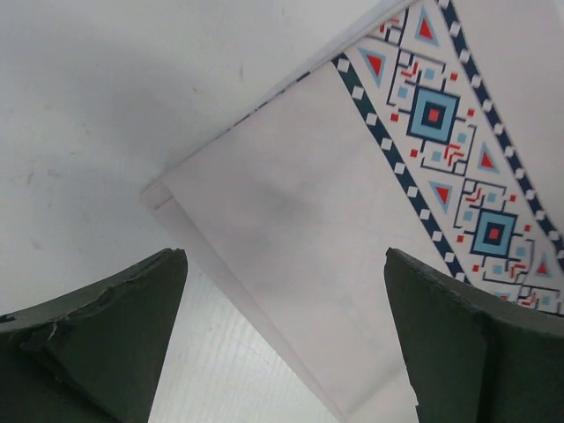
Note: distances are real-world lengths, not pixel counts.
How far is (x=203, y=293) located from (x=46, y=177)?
0.350ft

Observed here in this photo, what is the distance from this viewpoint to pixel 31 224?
185mm

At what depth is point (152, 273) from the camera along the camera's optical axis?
115 mm

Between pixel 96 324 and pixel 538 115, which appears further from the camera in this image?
pixel 538 115

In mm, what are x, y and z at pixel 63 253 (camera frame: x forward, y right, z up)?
(190, -122, -21)

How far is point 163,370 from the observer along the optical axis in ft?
0.685

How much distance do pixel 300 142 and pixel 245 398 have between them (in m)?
0.167

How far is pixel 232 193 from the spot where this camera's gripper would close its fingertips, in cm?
7.1

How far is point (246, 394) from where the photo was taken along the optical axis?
0.221m

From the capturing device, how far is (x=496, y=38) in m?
0.231

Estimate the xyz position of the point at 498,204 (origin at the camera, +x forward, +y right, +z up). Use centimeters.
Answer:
(24.3, 15.4, 0.7)

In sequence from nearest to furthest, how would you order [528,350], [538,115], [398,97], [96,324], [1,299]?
[528,350]
[96,324]
[1,299]
[398,97]
[538,115]

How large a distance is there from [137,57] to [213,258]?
0.120 meters

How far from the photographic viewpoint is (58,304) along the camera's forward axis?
85mm

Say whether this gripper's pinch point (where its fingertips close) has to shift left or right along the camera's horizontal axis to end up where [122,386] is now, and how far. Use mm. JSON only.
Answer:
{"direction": "left", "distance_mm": 44}

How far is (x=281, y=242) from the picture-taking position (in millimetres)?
215

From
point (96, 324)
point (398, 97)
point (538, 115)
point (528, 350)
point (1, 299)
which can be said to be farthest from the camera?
point (538, 115)

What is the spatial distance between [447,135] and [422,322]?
165 mm

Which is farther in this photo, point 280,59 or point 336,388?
point 336,388

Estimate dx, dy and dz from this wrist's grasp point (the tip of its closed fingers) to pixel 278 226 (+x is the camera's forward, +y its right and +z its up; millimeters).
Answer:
(64, -2, 11)

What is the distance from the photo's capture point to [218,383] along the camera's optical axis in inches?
8.54

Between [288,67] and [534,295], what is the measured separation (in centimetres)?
24.2

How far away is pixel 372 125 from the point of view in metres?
0.220

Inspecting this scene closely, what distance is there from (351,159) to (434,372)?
0.474 feet

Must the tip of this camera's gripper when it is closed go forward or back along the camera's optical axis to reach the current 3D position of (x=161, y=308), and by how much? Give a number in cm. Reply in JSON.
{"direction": "back", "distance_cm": 2.6}

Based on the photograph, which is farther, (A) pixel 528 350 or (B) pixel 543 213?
(B) pixel 543 213

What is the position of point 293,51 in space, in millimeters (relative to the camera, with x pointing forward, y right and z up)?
(205, 6, 97)
